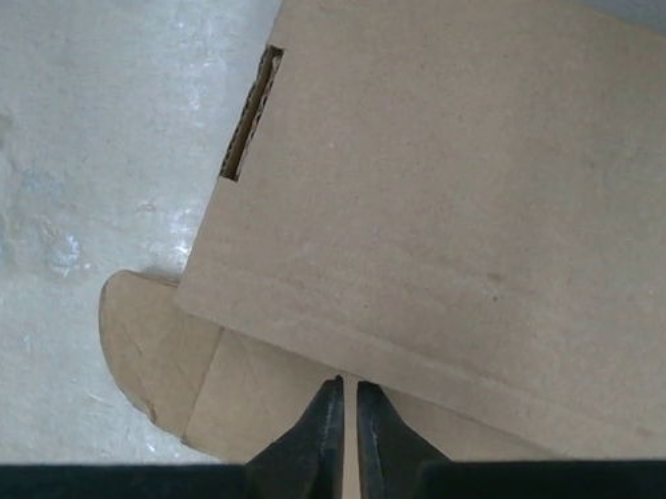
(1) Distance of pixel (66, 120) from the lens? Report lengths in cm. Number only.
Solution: 18.5
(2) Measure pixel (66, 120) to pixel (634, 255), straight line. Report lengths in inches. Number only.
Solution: 6.5
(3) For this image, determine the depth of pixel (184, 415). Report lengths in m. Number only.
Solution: 0.182
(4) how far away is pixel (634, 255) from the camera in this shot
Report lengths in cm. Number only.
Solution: 11.8
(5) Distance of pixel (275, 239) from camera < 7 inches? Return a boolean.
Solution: True
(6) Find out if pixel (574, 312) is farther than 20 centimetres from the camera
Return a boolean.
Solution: False
